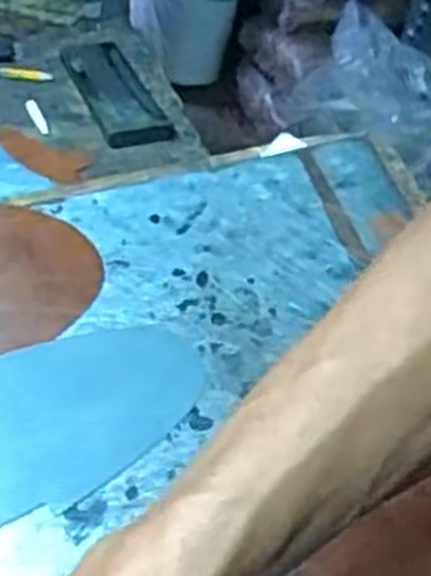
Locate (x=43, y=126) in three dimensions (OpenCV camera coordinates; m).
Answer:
(-0.139, -0.130, 0.711)

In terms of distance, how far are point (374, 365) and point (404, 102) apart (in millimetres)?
1578

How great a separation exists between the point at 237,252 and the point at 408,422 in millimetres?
263

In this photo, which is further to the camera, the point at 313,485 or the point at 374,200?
the point at 374,200

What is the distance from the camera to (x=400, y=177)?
0.631 m

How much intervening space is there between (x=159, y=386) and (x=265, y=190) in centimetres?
17.6

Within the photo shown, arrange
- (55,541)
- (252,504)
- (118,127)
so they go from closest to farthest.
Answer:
(252,504), (55,541), (118,127)

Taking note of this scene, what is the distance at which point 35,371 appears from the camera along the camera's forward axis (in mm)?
500

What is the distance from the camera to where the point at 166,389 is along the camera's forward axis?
0.496 metres

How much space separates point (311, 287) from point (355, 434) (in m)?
0.238

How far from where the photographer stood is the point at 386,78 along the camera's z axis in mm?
1837

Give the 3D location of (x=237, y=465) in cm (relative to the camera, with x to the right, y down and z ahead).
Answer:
(0.7, 6.1, 31.0)

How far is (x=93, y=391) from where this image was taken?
0.491 m

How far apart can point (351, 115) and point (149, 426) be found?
146.8 centimetres

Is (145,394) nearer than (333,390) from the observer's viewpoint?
No

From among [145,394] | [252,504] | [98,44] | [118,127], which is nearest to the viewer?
[252,504]

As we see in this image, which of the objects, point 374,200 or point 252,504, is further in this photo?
point 374,200

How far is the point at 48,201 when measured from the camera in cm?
60.2

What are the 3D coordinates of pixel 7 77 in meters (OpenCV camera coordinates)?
(-0.181, -0.183, 0.763)

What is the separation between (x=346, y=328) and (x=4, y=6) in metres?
0.701

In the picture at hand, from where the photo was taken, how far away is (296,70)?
6.988ft

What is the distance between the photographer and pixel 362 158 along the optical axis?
0.630 metres

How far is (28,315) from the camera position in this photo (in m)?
0.527
